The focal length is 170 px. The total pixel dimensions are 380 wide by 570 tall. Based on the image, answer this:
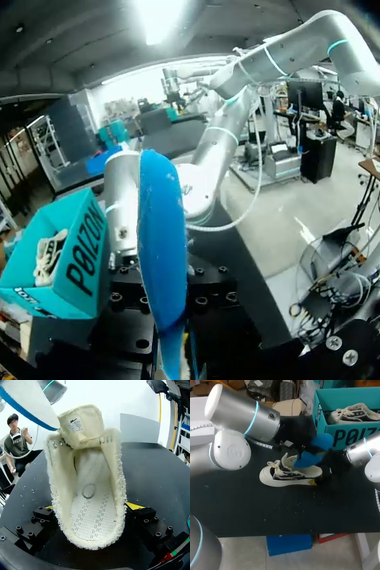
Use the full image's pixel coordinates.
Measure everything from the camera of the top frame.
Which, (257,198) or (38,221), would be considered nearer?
(38,221)

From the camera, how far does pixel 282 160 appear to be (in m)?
1.655

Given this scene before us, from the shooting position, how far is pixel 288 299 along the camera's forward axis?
0.698 meters

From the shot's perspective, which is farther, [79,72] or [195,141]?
[79,72]

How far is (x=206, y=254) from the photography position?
40.2 centimetres

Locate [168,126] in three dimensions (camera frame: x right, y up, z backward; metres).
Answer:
(-0.267, 0.825, -2.043)

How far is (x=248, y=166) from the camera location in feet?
7.092

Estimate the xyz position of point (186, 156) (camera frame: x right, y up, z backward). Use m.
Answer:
(-0.023, 0.231, -1.168)

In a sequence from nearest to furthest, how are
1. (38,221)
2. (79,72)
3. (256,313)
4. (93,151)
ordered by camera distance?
(256,313) < (38,221) < (93,151) < (79,72)

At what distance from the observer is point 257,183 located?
1.797m

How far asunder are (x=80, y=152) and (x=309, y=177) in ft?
8.779

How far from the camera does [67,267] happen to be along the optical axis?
0.258 metres

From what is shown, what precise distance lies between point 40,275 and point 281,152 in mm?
2138

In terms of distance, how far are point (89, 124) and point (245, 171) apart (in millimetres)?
1936

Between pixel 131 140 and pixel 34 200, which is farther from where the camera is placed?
pixel 34 200

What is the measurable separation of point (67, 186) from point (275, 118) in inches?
96.10

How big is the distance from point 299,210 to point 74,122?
2.419 meters

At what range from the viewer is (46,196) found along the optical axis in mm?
2355

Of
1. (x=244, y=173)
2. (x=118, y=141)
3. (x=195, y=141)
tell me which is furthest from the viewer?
(x=244, y=173)

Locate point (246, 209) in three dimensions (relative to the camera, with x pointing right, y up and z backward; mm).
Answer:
(560, -187, -1580)

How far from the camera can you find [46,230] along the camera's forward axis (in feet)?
1.509

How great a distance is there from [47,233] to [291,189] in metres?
2.117

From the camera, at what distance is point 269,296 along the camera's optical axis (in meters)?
0.271
